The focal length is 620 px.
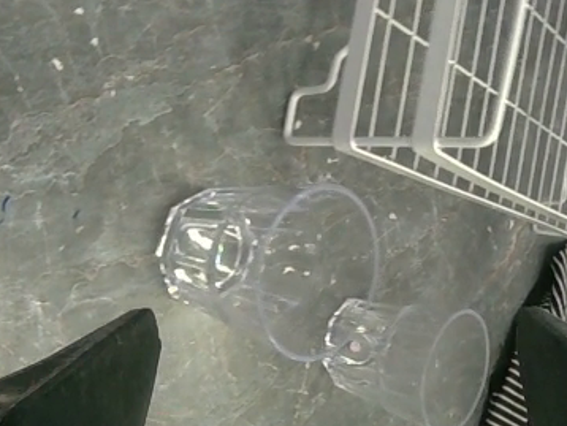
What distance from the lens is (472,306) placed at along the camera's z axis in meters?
0.574

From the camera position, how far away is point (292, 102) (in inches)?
14.79

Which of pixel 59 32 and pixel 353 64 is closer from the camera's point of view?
pixel 59 32

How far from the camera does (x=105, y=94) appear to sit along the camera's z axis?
303 millimetres

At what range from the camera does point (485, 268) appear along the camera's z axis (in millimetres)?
585

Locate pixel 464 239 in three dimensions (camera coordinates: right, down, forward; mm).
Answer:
(166, 25, 552)

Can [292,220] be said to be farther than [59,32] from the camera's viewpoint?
Yes

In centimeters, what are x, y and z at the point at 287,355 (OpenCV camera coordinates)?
(0.3, 9.0, 38.9)

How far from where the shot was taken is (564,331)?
0.116 m

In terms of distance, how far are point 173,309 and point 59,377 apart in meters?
0.241

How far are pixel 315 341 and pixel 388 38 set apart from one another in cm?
21.9

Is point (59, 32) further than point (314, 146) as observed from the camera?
No

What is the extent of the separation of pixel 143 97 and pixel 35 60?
0.053 m

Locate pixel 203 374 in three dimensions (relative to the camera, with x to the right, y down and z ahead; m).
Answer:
(-0.045, 0.093, 0.358)

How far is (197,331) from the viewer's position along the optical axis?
0.353m

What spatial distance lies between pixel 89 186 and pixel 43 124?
0.113 ft

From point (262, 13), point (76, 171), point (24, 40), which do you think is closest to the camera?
point (24, 40)

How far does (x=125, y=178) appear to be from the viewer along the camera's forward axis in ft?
1.029

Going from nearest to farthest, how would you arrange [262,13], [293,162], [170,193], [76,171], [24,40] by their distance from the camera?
[24,40], [76,171], [170,193], [262,13], [293,162]

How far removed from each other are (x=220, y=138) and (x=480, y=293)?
1.138ft

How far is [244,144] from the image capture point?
0.363m

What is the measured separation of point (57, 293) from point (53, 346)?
2.5cm

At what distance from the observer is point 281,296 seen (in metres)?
0.396
